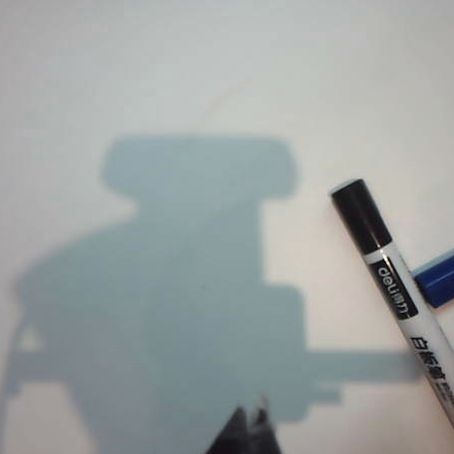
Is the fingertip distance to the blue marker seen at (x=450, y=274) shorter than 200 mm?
yes
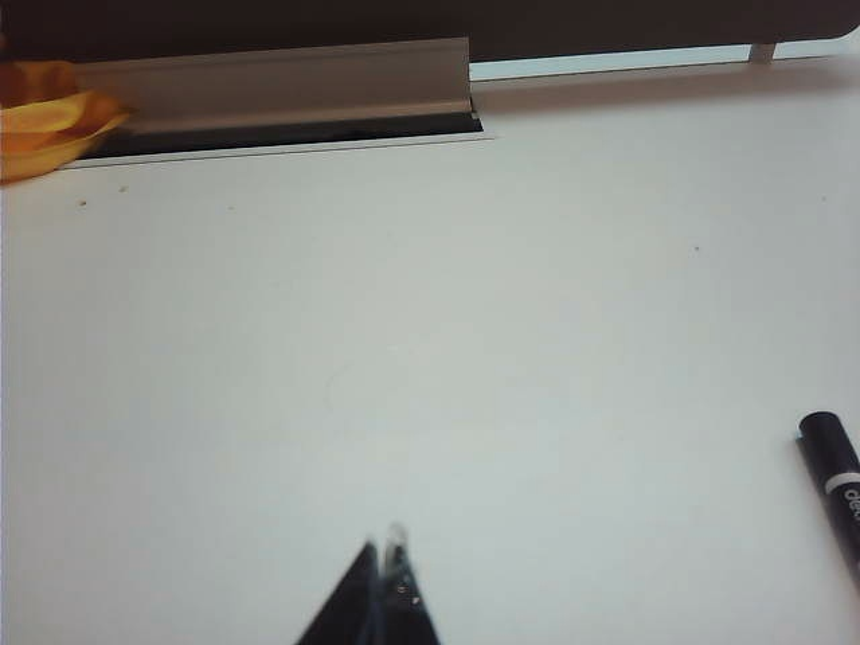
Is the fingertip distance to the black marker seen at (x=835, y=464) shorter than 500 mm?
yes
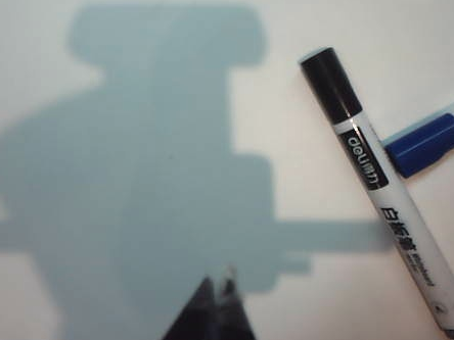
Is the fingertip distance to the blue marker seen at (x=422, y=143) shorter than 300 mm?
yes
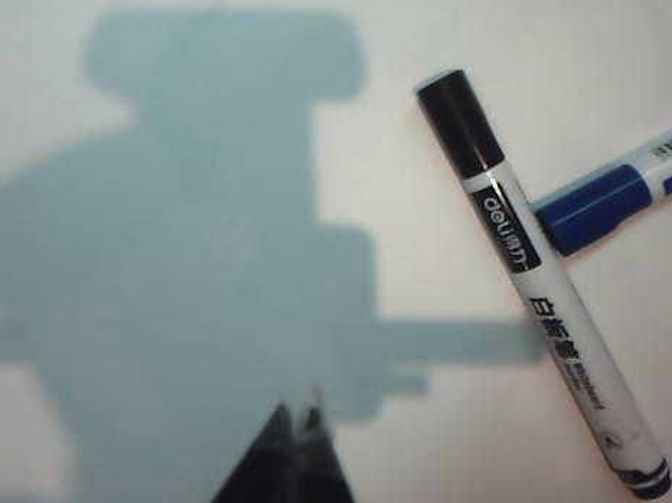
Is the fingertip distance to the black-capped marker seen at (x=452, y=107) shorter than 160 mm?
yes
